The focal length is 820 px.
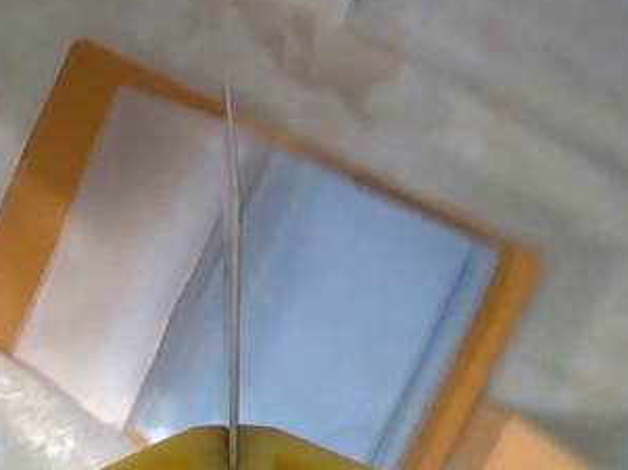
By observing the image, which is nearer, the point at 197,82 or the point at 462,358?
the point at 462,358

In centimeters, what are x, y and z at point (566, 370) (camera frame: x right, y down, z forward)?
(6.8, 3.6, 23.4)

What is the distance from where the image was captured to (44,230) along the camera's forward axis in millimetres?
265

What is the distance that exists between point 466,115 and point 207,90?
81mm

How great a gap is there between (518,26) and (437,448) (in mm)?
122

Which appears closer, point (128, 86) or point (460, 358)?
point (460, 358)

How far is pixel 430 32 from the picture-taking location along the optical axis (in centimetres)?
24.9

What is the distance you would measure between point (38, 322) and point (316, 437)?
0.097 meters

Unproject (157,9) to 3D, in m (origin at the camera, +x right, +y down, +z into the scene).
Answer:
(-0.052, -0.076, 0.267)

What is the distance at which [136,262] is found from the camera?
257 mm

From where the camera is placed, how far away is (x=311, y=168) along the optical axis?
25.1 cm

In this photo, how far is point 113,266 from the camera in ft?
0.846

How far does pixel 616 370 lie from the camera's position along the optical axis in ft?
0.762

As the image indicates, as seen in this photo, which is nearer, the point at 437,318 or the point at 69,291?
the point at 437,318

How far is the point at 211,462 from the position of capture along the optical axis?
8.2 centimetres

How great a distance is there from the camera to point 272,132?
0.255m

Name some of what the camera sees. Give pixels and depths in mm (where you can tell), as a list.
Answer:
- card holder [55,163]: 267 mm
- thin credit card [232,255]

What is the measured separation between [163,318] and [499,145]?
0.112 m
